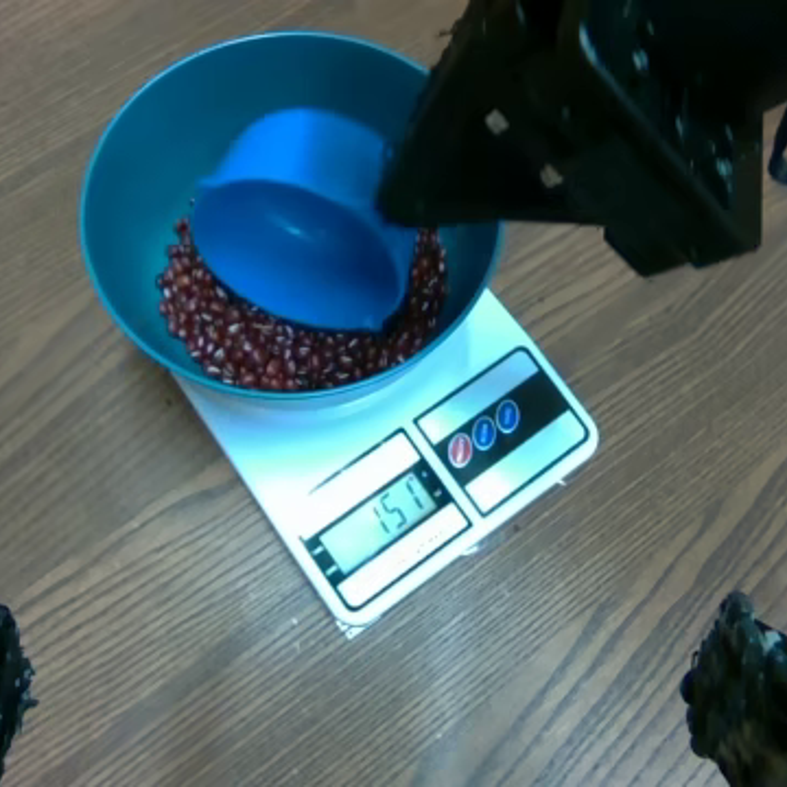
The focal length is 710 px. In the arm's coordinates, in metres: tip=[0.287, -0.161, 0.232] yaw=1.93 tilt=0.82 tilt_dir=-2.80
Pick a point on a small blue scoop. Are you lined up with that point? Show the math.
Small blue scoop: pixel (304, 250)
Going straight down, the gripper lands at: (358, 662)
Error right in the picture: about -0.023 m
Error up in the picture: about 0.151 m
Picture right, in the arm's axes = (cos(yaw), sin(yaw)) = (cos(1.93), sin(1.93)) = (-0.352, 0.936)
Picture up, in the arm's axes = (-sin(yaw), cos(yaw)) = (-0.936, -0.352)
Move = error right * picture right + error up * picture up = -0.023 * (-0.352, 0.936) + 0.151 * (-0.936, -0.352) = (-0.133, -0.075) m
Goal = tip + move = (0.287, -0.161) + (-0.133, -0.075) = (0.154, -0.236) m
Length of the move = sqrt((-0.133)^2 + (-0.075)^2) = 0.153 m
Lined up (within 0.02 m)? 0.153 >= 0.02, so no
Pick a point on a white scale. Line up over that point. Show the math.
White scale: pixel (392, 473)
Going straight down, the gripper lands at: (358, 662)
Error right in the picture: about 0.015 m
Error up in the picture: about 0.082 m
Picture right, in the arm's axes = (cos(yaw), sin(yaw)) = (cos(1.93), sin(1.93)) = (-0.352, 0.936)
Picture up, in the arm's axes = (-sin(yaw), cos(yaw)) = (-0.936, -0.352)
Move = error right * picture right + error up * picture up = 0.015 * (-0.352, 0.936) + 0.082 * (-0.936, -0.352) = (-0.082, -0.015) m
Goal = tip + move = (0.287, -0.161) + (-0.082, -0.015) = (0.205, -0.176) m
Length of the move = sqrt((-0.082)^2 + (-0.015)^2) = 0.083 m
Lined up before moving (within 0.02 m)? 0.083 >= 0.02, so no
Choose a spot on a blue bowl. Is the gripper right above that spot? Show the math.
Blue bowl: pixel (261, 75)
Going straight down, the gripper lands at: (358, 662)
Error right in the picture: about -0.047 m
Error up in the picture: about 0.246 m
Picture right, in the arm's axes = (cos(yaw), sin(yaw)) = (cos(1.93), sin(1.93)) = (-0.352, 0.936)
Picture up, in the arm's axes = (-sin(yaw), cos(yaw)) = (-0.936, -0.352)
Move = error right * picture right + error up * picture up = -0.047 * (-0.352, 0.936) + 0.246 * (-0.936, -0.352) = (-0.214, -0.131) m
Goal = tip + move = (0.287, -0.161) + (-0.214, -0.131) = (0.073, -0.292) m
Length of the move = sqrt((-0.214)^2 + (-0.131)^2) = 0.251 m
Lined up (within 0.02 m)? 0.251 >= 0.02, so no
